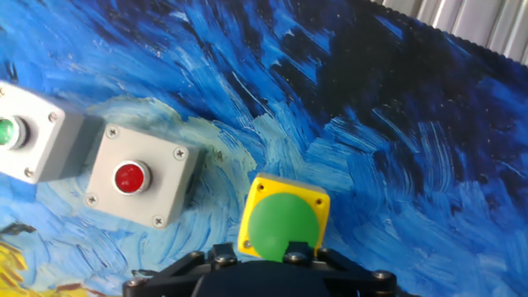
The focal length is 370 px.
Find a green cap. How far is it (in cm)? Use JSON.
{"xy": [283, 219], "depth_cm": 31.0}
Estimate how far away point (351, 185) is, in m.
0.392
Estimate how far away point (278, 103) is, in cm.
39.4
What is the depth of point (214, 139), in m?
0.396
